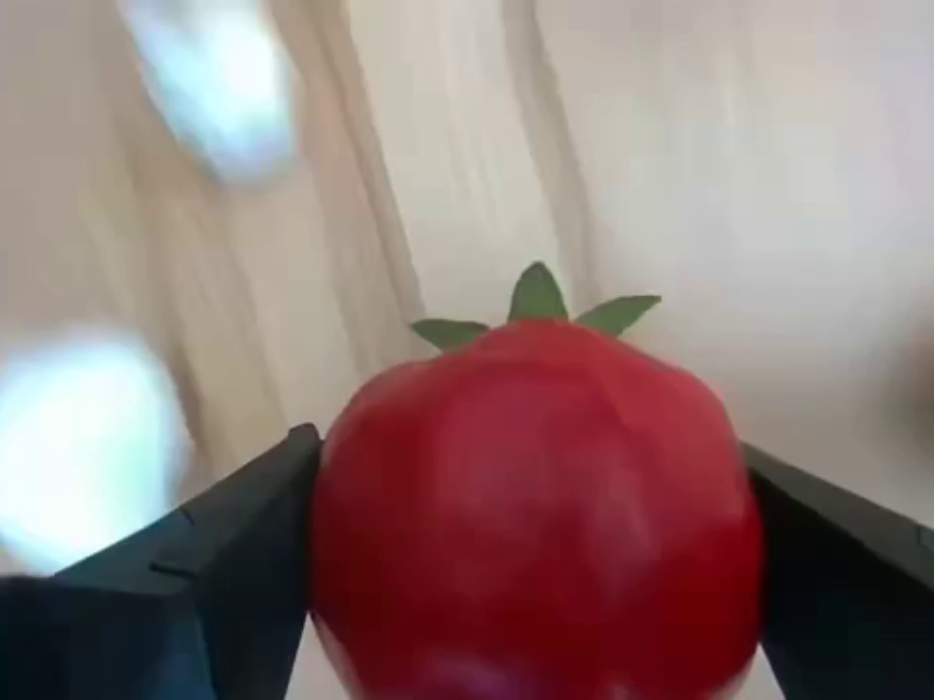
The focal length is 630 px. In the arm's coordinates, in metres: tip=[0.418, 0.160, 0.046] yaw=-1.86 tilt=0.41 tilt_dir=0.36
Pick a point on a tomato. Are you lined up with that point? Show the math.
Tomato: pixel (538, 510)
Spot straight below the gripper: (540, 462)
Offset right in the picture ~ 0.006 m
Offset up in the picture ~ 0.002 m
Picture right, in the arm's axes = (cos(yaw), sin(yaw)) = (cos(-1.86), sin(-1.86)) = (-0.285, -0.958)
Picture up, in the arm's axes = (-sin(yaw), cos(yaw)) = (0.958, -0.285)
Move = offset right * picture right + offset up * picture up = 0.006 * (-0.285, -0.958) + 0.002 * (0.958, -0.285) = (0.000, -0.006) m
Goal = tip + move = (0.418, 0.160) + (0.000, -0.006) = (0.418, 0.154) m
Distance to move = sqrt(0.000**2 + (-0.006)**2) = 0.006 m
Lined up (within 0.02 m)? 0.006 < 0.02, so yes
